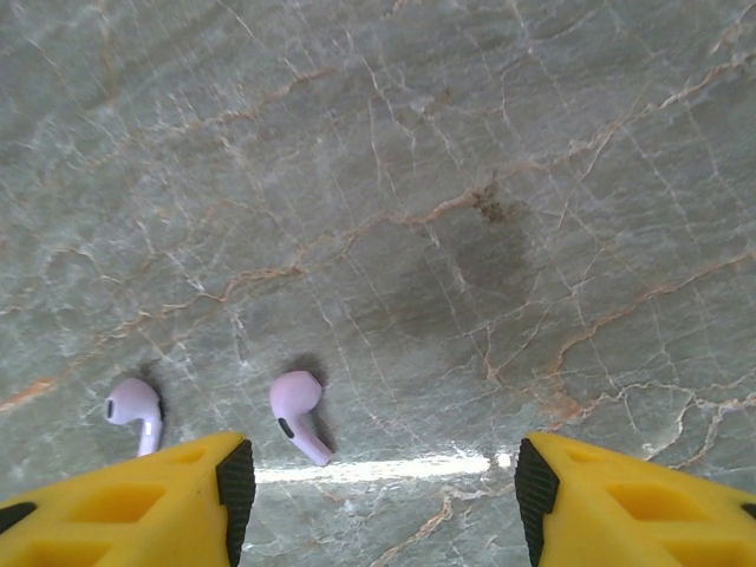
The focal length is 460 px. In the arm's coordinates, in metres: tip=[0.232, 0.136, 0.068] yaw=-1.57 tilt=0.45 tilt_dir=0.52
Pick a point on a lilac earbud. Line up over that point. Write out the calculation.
Lilac earbud: pixel (295, 390)
Where the gripper would land: (424, 378)
Gap right in the picture ≈ -0.039 m
Gap up in the picture ≈ -0.003 m
Picture right, in the arm's axes = (cos(yaw), sin(yaw)) = (cos(-1.57), sin(-1.57)) = (0.001, -1.000)
Picture up, in the arm's axes = (-sin(yaw), cos(yaw)) = (1.000, 0.001)
Move = gap right · picture right + gap up · picture up = -0.039 · (0.001, -1.000) + (-0.003) · (1.000, 0.001) = (-0.003, 0.039) m
Goal = tip + move = (0.232, 0.136) + (-0.003, 0.039) = (0.229, 0.175) m
Distance to move = √((-0.003)² + 0.039²) = 0.039 m
Lined up before moving (within 0.02 m)? 0.039 ≥ 0.02, so no
